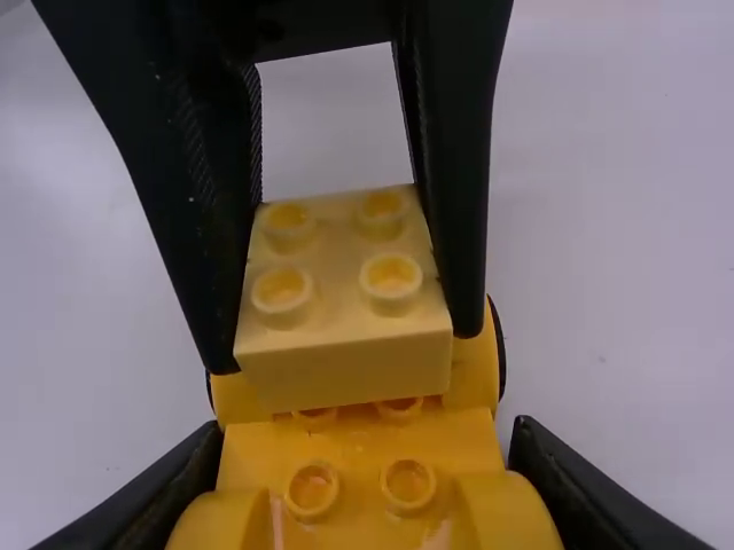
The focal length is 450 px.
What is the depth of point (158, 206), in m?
0.062
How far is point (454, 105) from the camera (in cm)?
6.0
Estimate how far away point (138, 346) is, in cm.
12.5
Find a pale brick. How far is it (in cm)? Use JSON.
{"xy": [346, 292], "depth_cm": 7.5}
